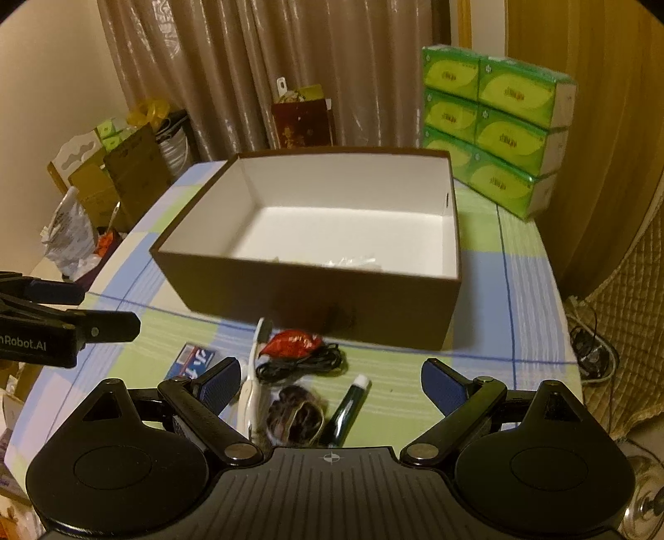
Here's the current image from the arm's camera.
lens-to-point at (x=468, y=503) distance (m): 0.04
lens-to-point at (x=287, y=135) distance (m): 0.48
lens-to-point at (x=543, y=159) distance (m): 0.33
